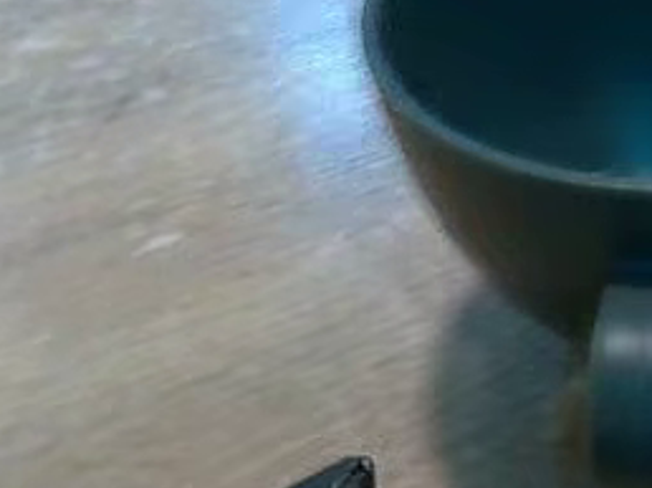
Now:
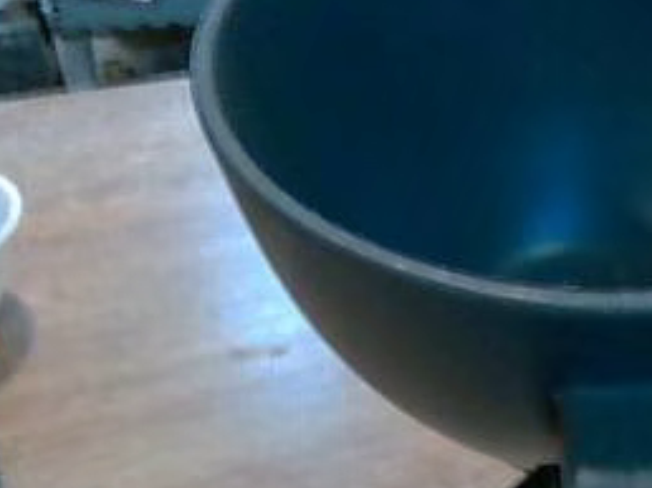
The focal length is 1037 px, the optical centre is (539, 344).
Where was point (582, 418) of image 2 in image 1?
on the gripper
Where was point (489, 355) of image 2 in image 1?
on the gripper
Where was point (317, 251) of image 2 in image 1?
on the gripper
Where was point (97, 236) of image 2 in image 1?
out of view
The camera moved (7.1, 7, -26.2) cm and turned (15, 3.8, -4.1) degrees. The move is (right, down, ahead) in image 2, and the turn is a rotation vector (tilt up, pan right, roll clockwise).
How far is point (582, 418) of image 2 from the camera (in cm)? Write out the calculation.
Same point in image 1: it moves with the camera, so can't triangulate
Depth by eye ≈ 9.4 cm
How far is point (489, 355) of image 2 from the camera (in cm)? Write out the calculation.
Same point in image 1: it moves with the camera, so can't triangulate
Depth by eye ≈ 9.5 cm
